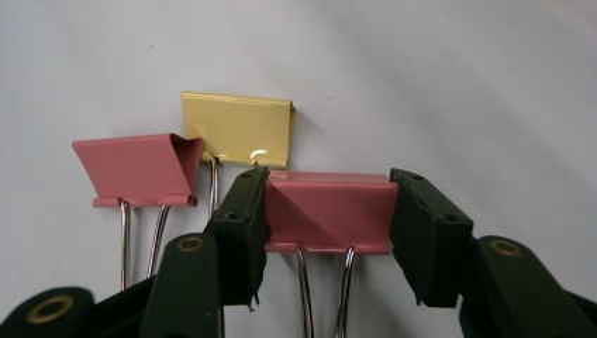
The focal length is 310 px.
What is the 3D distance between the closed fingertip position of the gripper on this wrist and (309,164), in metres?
0.01

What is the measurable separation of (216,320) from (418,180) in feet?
0.21

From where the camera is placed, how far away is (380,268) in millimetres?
108

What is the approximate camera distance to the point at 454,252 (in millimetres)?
67

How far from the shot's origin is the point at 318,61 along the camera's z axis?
137 mm

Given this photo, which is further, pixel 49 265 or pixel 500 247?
pixel 49 265

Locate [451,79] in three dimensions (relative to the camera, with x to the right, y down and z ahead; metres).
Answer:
(0.065, -0.038, 0.130)

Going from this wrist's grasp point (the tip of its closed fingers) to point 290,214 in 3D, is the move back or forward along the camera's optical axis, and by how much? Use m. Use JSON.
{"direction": "back", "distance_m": 0.024}

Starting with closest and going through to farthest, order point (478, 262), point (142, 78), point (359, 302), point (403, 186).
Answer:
point (478, 262)
point (403, 186)
point (359, 302)
point (142, 78)

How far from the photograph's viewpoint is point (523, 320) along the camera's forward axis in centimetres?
4.6

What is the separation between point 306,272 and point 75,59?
14.7 centimetres

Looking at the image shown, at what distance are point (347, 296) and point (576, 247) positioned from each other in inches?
3.31

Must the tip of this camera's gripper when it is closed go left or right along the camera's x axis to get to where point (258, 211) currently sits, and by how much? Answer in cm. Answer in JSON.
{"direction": "left", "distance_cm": 1.9}

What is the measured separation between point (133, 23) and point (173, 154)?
0.09 metres

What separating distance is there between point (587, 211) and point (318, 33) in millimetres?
128

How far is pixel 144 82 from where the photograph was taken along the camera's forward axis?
140 millimetres

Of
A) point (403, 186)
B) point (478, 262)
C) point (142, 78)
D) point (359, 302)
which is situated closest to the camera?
point (478, 262)

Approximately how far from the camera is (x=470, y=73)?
130mm

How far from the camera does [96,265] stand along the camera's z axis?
0.12 m

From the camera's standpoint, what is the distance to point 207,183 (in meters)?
0.12

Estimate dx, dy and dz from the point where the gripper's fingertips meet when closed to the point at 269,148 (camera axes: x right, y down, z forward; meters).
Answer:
(-0.020, -0.014, 0.007)

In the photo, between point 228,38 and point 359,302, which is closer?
point 359,302

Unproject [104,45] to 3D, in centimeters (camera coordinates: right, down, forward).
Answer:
(-9.4, -6.0, 14.7)

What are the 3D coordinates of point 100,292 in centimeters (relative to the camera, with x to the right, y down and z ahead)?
(-7.6, 4.8, 11.7)

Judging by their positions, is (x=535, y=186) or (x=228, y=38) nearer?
(x=535, y=186)

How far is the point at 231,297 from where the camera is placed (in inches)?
2.77

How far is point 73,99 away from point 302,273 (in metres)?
0.13
